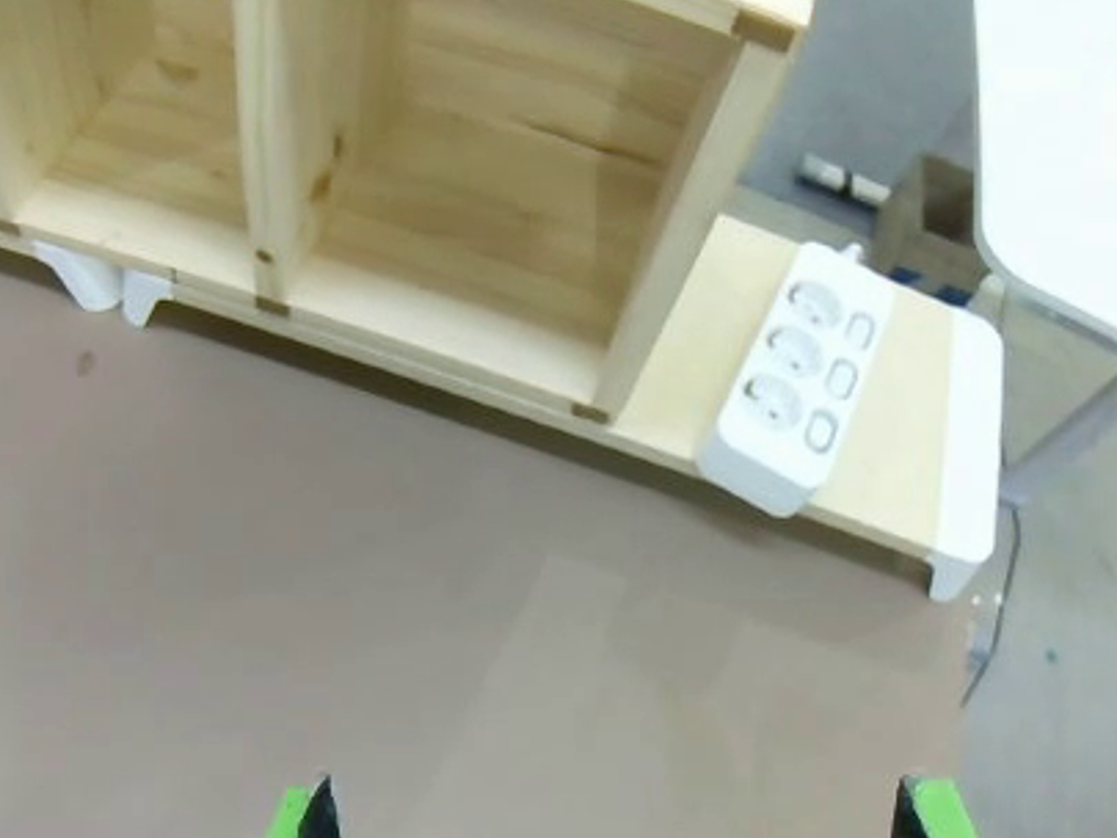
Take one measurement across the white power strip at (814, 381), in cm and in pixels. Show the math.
Physical size ≈ 6.7 cm
Opposite edges: (751, 350), (855, 401)
Apparent size = √((855 - 751)² + (401 - 350)²) = 116 px
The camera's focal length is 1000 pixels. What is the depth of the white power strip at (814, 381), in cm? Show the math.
Depth = focal length · physical size / apparent size = 1000 · 6.7 / 116 = 57.8 cm
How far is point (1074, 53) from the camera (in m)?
0.999
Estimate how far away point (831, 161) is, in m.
2.166
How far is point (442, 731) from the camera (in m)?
0.525
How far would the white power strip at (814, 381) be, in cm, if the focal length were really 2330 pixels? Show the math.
Depth = focal length · physical size / apparent size = 2330 · 6.7 / 116 = 134.6 cm
